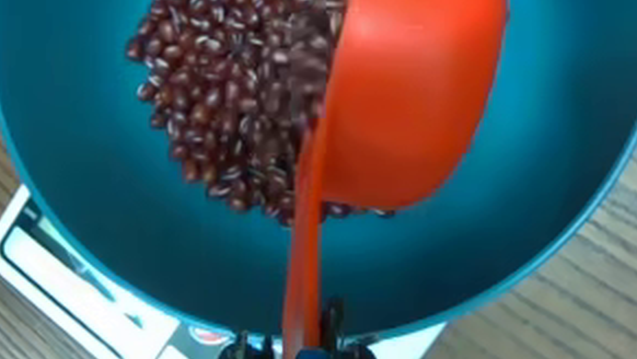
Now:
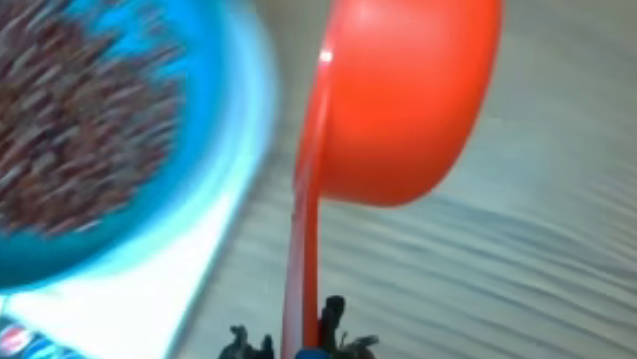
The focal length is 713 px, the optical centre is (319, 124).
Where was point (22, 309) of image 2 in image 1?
hidden
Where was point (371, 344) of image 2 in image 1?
out of view
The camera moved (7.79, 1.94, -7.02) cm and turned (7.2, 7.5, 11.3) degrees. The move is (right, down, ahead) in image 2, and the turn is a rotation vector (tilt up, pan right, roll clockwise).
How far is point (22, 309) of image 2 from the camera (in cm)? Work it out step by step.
Same point in image 1: hidden, so can't triangulate
Depth by eye ≈ 30.3 cm
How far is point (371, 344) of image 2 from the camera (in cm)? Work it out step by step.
Same point in image 1: out of view, so can't triangulate
Depth by eye ≈ 31.3 cm
